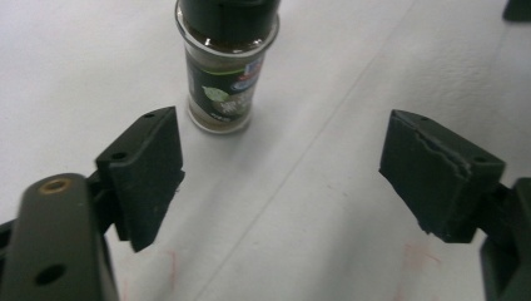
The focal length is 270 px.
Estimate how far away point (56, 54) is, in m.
0.17
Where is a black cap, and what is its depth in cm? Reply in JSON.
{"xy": [231, 21], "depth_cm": 9.2}
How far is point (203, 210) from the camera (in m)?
0.15
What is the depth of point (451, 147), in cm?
7.6
